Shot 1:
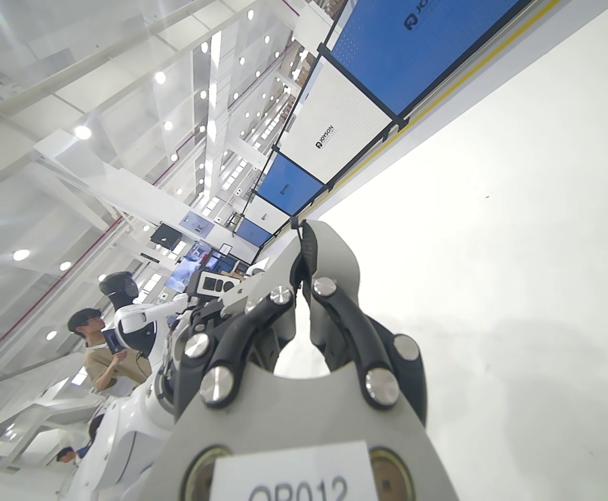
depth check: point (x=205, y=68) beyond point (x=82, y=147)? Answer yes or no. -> yes
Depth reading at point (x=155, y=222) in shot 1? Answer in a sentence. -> The picture puts point (x=155, y=222) in shot 1 at a depth of 4.73 m.
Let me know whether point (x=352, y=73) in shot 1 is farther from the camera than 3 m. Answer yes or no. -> no
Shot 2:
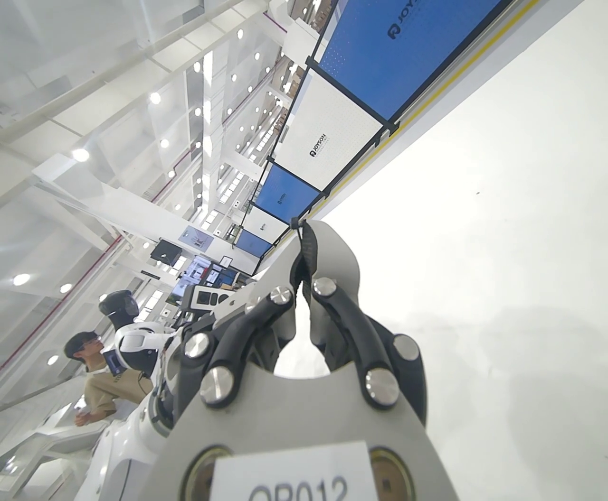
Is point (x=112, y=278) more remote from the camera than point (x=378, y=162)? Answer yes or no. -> yes
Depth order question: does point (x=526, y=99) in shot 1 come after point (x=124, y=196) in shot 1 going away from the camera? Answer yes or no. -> no
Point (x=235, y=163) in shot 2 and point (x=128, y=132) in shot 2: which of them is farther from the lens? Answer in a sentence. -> Of point (x=235, y=163) in shot 2 and point (x=128, y=132) in shot 2, the one farther from the camera is point (x=235, y=163) in shot 2.
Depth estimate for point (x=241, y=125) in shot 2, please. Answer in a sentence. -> From where the picture was taken, point (x=241, y=125) in shot 2 is about 6.77 m away.
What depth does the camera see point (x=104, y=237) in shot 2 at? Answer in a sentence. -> In camera coordinates, point (x=104, y=237) in shot 2 has a depth of 5.65 m.
